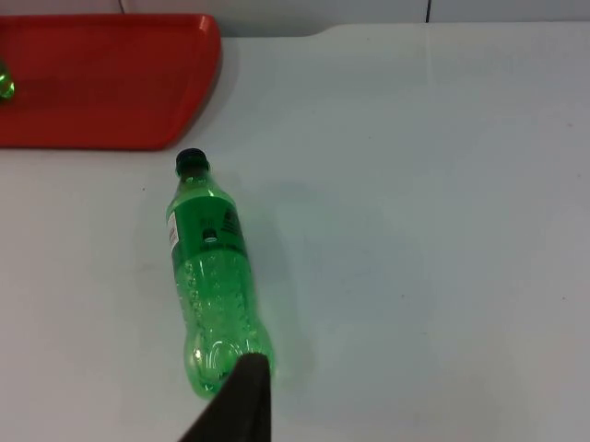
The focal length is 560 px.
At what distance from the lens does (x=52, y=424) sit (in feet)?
1.34

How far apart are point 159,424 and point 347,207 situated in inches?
9.88

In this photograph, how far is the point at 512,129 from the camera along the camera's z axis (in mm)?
586

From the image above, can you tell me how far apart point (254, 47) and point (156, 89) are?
141 mm

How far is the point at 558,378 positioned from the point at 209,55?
1.695 ft

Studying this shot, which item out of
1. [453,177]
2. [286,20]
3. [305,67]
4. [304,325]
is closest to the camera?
[304,325]

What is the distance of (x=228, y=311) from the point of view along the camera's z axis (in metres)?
0.38

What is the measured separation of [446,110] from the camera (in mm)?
613

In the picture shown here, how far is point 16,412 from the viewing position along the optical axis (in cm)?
41.7

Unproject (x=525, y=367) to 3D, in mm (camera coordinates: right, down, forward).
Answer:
(169, 96, 416)

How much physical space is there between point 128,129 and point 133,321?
9.78 inches

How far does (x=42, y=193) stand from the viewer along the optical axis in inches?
22.21

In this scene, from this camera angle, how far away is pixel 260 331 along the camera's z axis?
391 millimetres

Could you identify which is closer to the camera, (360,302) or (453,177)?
(360,302)

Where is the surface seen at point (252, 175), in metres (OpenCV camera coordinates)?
(-0.042, -0.062, 0.565)

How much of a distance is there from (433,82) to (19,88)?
1.599ft

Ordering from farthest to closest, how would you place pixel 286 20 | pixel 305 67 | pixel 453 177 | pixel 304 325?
1. pixel 286 20
2. pixel 305 67
3. pixel 453 177
4. pixel 304 325

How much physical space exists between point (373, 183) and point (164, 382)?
0.880 feet

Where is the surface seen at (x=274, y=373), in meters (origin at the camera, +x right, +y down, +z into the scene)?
(-0.015, 0.103, 0.425)

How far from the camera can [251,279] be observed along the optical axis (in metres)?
0.42

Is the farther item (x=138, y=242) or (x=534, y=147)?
(x=534, y=147)

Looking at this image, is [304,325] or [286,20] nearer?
[304,325]

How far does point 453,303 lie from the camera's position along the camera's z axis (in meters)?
0.46
